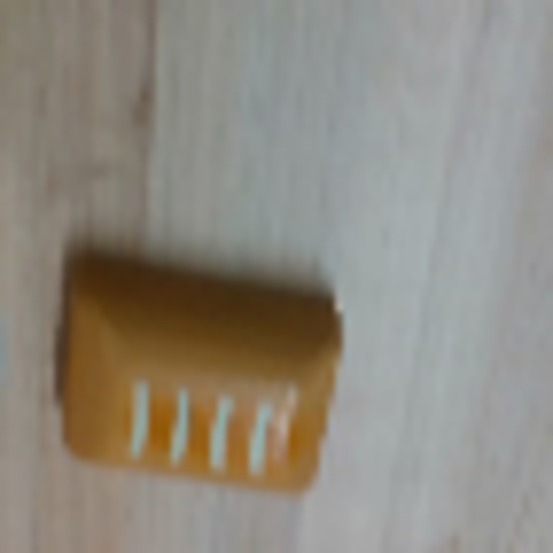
Q: the depth at the point at (190, 533)? Round it. Don't use digits.
A: Thirty-eight centimetres.
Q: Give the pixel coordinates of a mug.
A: Mug not found.
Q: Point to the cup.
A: Not in the image.
